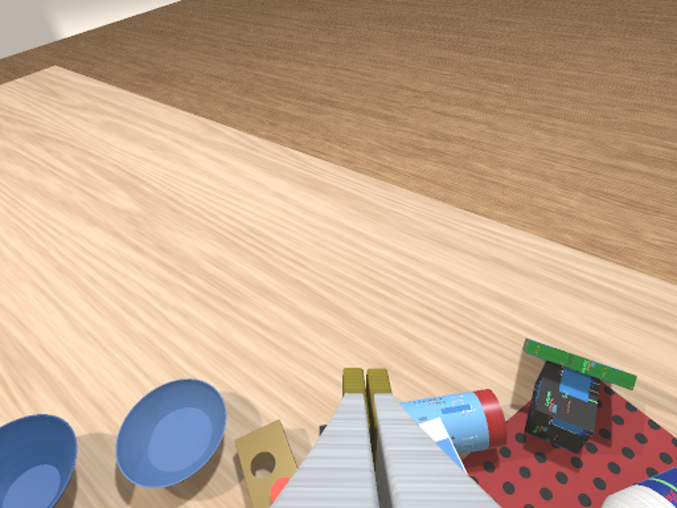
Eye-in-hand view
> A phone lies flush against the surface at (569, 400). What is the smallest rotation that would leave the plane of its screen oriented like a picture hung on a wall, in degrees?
90
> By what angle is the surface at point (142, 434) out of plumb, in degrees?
48
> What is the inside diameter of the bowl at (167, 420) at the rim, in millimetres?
94
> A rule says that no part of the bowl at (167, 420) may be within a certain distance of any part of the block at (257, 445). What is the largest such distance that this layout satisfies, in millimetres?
11
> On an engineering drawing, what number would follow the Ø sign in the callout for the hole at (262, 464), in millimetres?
21
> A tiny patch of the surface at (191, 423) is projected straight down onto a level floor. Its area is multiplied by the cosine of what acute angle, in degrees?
0
